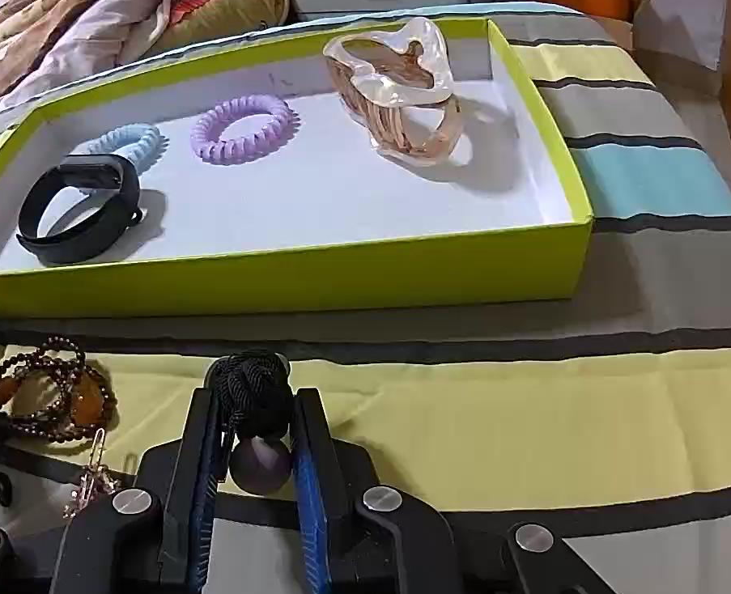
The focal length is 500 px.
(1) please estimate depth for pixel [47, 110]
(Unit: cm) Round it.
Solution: approximately 25 centimetres
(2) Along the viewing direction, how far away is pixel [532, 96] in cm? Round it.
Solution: approximately 17 centimetres
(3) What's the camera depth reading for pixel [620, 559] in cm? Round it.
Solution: approximately 10 centimetres
